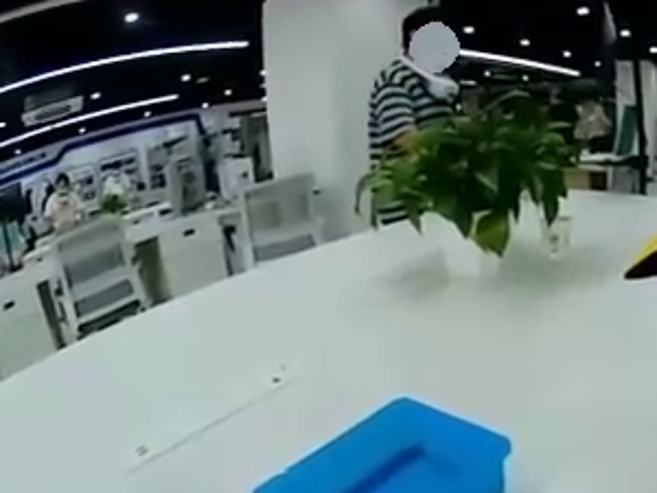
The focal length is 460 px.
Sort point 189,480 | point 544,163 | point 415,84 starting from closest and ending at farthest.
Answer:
1. point 189,480
2. point 544,163
3. point 415,84

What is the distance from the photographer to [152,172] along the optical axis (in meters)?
6.049

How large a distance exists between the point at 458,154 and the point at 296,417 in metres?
0.517

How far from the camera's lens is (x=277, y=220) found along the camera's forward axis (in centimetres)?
287.2

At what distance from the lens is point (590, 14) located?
421.0 centimetres

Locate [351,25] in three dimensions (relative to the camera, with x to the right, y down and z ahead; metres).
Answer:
(0.052, -1.727, 3.360)

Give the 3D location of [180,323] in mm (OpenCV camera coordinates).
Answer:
(-309, 139, 909)

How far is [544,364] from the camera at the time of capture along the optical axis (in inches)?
19.03

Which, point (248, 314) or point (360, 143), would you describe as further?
point (360, 143)

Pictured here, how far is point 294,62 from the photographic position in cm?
366.8

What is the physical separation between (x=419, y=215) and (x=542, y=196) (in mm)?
228

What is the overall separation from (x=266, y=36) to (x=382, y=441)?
4.182m

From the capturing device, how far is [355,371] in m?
0.566

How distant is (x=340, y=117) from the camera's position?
3.451 m

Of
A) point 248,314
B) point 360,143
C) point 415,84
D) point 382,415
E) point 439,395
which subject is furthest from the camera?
point 360,143

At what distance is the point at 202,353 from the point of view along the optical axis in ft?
2.385

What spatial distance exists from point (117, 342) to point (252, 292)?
12.57 inches

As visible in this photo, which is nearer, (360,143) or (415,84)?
(415,84)

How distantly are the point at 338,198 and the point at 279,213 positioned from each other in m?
0.768

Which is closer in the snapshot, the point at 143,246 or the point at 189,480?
the point at 189,480

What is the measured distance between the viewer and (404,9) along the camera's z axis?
3577mm

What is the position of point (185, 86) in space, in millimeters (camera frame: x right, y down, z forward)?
(-2121, -2224, 6012)

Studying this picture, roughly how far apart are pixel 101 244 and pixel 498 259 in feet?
7.498
